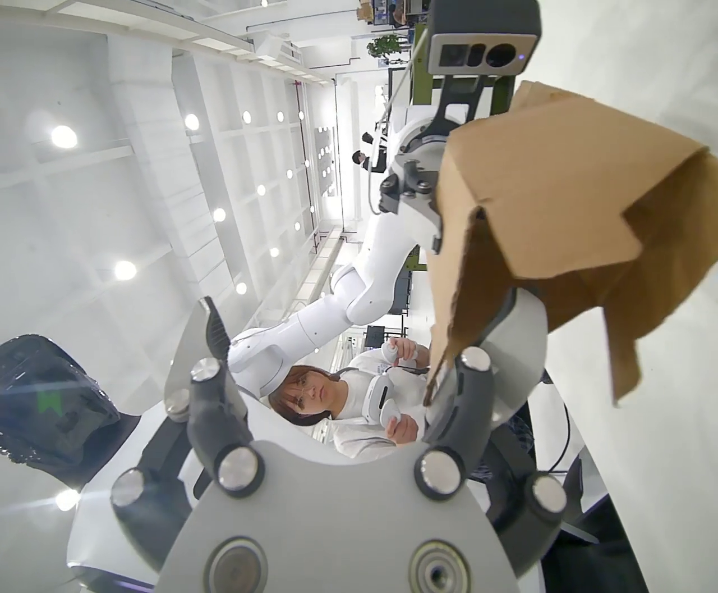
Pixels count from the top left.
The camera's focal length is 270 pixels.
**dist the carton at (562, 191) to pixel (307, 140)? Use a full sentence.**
distance from the carton at (562, 191) to pixel (307, 140) is roughly 25.7ft

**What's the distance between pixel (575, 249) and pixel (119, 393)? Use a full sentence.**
Pixel (575, 249) and pixel (119, 393) are 16.6ft apart.

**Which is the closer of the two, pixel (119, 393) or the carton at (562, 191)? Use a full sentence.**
Between pixel (119, 393) and the carton at (562, 191), the one more in the foreground is the carton at (562, 191).

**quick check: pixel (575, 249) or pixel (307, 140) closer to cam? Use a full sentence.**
In the depth comparison of pixel (575, 249) and pixel (307, 140), the closer one is pixel (575, 249).

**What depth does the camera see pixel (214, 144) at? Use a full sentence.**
Pixel (214, 144) sits 14.7ft from the camera.

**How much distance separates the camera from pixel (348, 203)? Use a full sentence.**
Pixel (348, 203) has a depth from the camera of 22.5ft.

